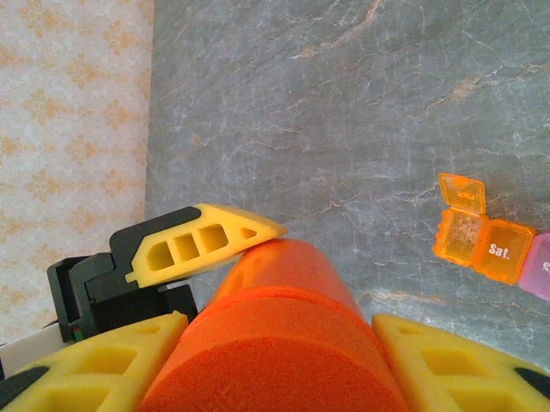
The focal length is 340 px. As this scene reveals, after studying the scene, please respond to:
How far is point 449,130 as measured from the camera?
0.862 ft

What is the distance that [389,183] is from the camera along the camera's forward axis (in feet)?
0.990

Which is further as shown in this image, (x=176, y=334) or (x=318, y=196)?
(x=318, y=196)

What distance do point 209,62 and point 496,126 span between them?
15.10 inches

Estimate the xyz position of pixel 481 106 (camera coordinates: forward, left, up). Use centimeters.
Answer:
(24.6, -15.0, 7.1)

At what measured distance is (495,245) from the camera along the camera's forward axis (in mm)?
226

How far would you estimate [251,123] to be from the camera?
0.428 m

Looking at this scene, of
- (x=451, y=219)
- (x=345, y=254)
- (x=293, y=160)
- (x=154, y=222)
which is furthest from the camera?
(x=293, y=160)

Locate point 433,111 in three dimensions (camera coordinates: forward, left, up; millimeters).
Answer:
(270, -125, 74)

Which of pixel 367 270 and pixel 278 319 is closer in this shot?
pixel 278 319

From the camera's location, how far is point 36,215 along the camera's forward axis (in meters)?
0.616

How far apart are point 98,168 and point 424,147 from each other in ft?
2.044

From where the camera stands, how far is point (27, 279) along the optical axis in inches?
24.88

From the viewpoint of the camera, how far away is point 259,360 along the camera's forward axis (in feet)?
0.178

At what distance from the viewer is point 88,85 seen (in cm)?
62.1

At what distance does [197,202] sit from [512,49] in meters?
0.432

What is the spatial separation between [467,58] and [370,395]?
0.893 ft
